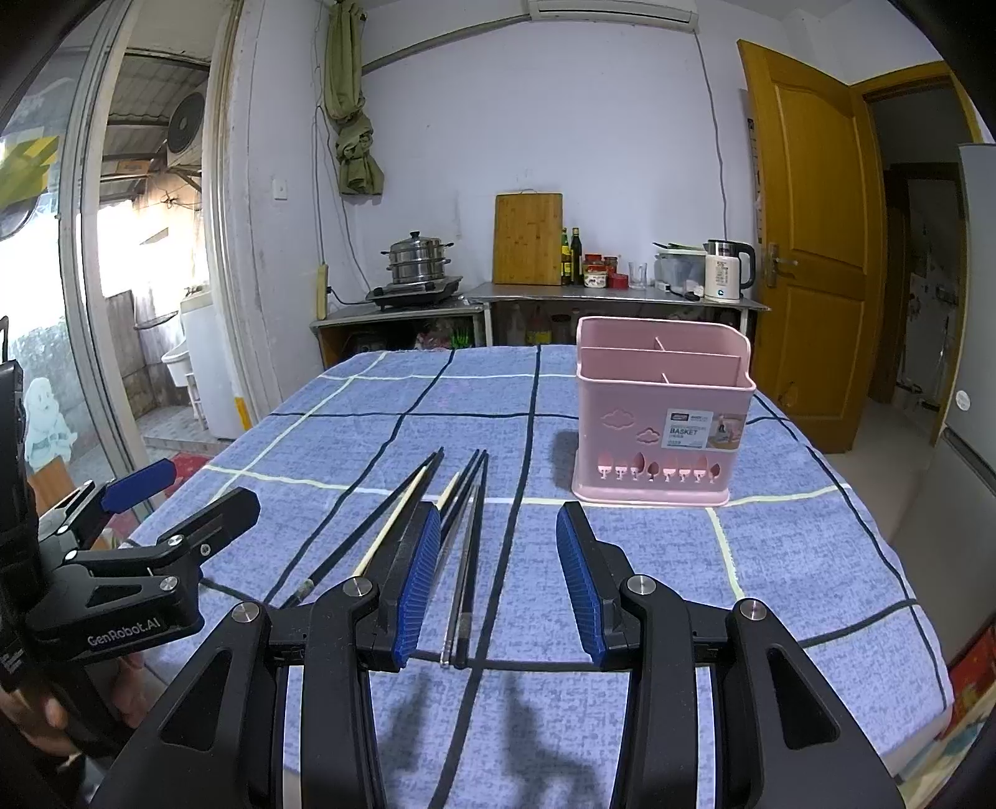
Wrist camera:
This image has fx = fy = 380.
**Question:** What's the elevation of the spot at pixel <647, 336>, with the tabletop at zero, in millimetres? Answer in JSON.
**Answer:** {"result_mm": 118}

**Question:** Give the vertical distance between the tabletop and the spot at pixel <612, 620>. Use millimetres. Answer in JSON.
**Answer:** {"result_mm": 138}

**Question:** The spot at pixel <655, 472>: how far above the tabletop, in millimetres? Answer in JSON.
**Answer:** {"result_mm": 27}

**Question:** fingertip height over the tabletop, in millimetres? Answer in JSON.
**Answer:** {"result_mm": 117}

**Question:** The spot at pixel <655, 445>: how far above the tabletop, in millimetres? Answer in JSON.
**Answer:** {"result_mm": 53}

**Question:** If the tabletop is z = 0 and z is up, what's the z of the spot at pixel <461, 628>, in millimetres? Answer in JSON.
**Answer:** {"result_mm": 0}

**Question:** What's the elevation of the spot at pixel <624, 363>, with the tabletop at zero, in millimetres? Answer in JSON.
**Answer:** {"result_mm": 105}

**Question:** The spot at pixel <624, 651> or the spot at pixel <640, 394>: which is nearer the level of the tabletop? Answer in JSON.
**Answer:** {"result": "spot at pixel <640, 394>"}

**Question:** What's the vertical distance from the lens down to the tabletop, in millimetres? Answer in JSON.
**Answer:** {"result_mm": 207}

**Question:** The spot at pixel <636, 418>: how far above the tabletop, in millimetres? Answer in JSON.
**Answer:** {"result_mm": 77}

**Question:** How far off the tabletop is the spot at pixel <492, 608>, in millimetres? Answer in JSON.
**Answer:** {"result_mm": 0}

